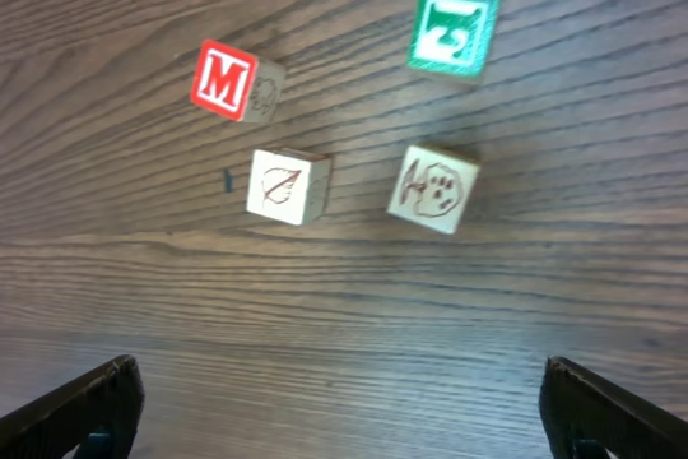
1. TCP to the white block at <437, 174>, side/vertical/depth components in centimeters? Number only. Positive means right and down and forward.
[+4.0, -2.1, +9.1]
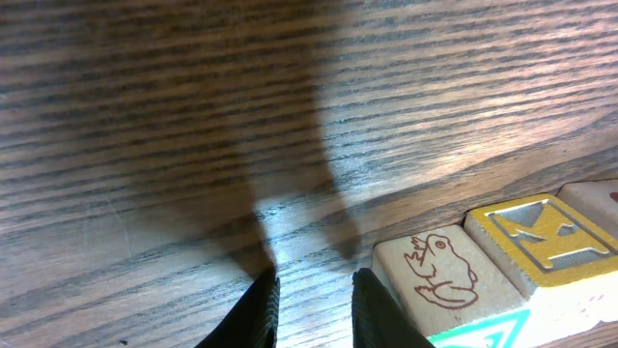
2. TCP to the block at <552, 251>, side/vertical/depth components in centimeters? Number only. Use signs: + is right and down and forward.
[+6.5, -1.8, -0.6]
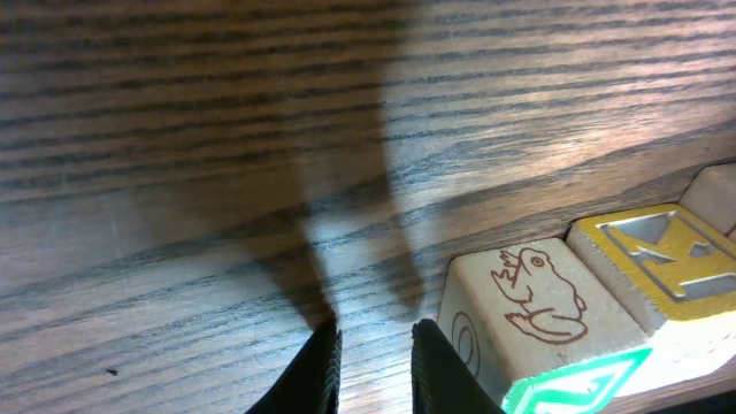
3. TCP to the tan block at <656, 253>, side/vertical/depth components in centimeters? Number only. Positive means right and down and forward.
[+6.4, -2.8, -0.2]
